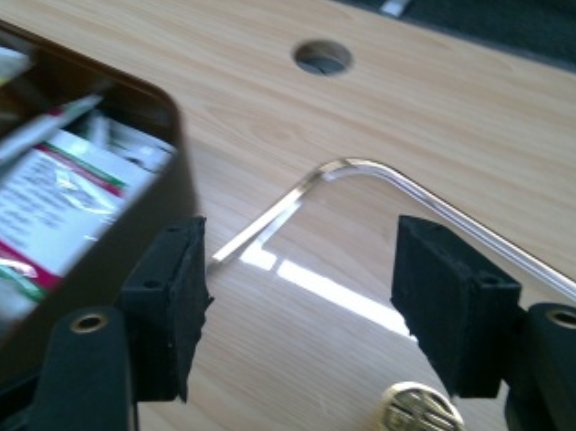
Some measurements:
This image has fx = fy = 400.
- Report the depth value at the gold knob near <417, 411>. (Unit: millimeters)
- 161 millimeters.
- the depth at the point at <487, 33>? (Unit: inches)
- Its depth is about 58.3 inches.
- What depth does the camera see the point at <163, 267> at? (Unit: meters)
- Looks like 0.075 meters.
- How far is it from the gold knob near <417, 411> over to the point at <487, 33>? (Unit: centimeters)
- The distance is about 165.7 centimeters.
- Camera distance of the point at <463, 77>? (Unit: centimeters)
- 32.6 centimeters or so.
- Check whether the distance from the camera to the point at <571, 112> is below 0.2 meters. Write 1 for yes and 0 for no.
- 0
